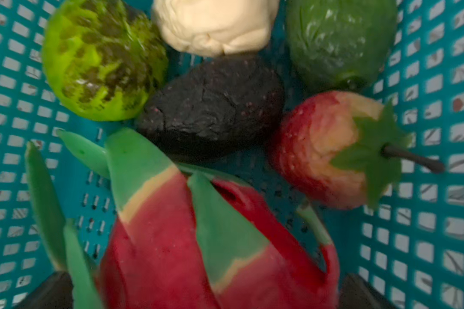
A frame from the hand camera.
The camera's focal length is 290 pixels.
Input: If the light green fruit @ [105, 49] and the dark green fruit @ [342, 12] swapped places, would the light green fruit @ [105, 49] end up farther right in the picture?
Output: yes
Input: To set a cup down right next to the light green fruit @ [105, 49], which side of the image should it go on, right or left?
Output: left
